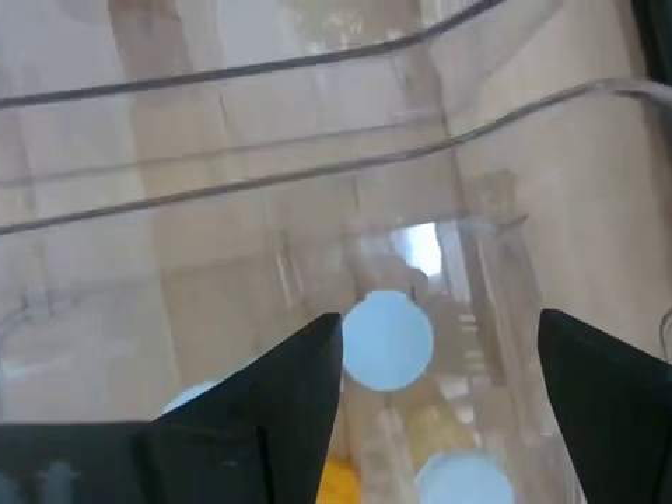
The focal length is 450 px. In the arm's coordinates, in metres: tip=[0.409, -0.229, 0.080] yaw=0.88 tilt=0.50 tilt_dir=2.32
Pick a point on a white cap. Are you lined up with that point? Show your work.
White cap: at (388, 329)
Spot straight below the gripper: (418, 328)
Offset right in the image ≈ -0.009 m
Offset up in the image ≈ 0.000 m
Image right, in the arm's axes = (cos(yaw), sin(yaw)) = (cos(0.88), sin(0.88)) = (0.637, 0.771)
Image up, in the arm's axes = (-sin(yaw), cos(yaw)) = (-0.771, 0.637)
Move = offset right × image right + offset up × image up = -0.009 × (0.637, 0.771) + 0.000 × (-0.771, 0.637) = (-0.006, -0.007) m
Goal = tip + move = (0.409, -0.229) + (-0.006, -0.007) = (0.403, -0.236) m
Distance to move = √((-0.006)² + (-0.007)²) = 0.009 m
Lined up (within 0.02 m)? 0.009 < 0.02, so yes
